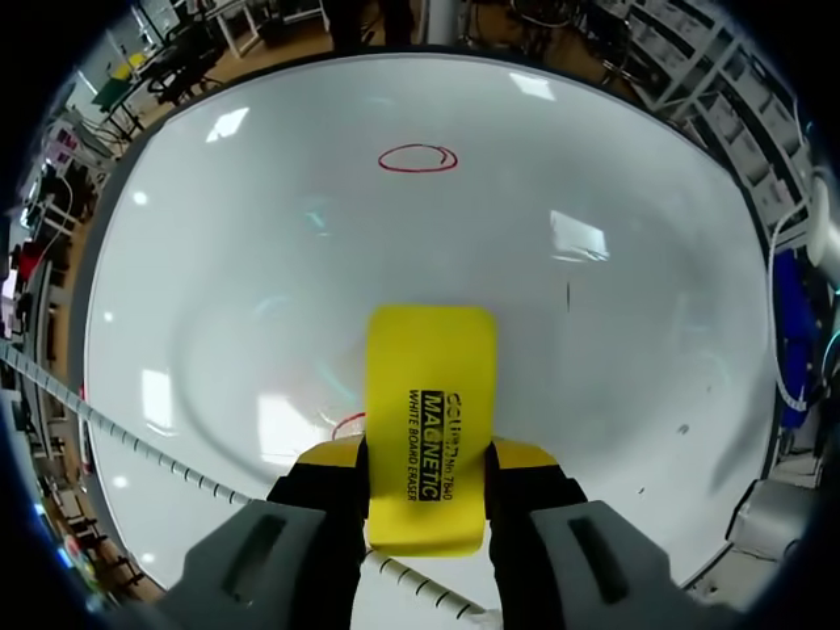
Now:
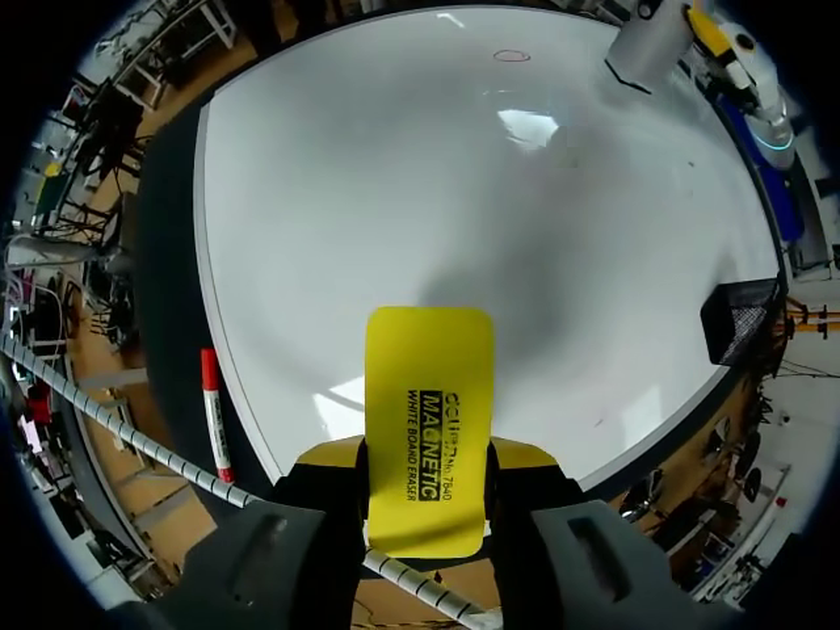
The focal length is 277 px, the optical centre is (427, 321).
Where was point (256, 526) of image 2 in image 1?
on the gripper
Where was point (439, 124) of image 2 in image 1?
[209, 296]
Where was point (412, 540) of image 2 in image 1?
moved
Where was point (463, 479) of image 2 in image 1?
moved
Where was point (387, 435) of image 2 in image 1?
moved
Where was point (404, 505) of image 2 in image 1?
moved
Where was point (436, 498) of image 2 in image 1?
moved
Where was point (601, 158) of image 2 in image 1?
hidden
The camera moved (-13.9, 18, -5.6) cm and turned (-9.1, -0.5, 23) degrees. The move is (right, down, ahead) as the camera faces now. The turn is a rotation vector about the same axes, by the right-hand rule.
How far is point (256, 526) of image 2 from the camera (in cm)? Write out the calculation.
Same point in image 1: it moves with the camera, so can't triangulate
Estimated depth: about 4.2 cm
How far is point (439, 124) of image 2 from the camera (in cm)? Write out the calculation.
Same point in image 1: (209, 296)
Lens distortion: too large to triangulate
Estimated depth: about 18.7 cm
